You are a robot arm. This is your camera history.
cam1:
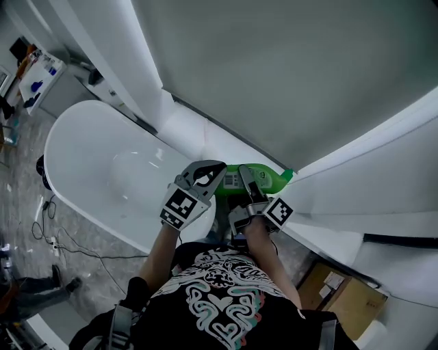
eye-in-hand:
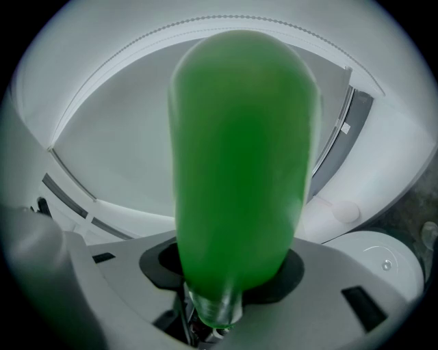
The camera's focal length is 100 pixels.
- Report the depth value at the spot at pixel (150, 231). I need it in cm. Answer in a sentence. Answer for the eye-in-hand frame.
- It's 78.9 centimeters away.
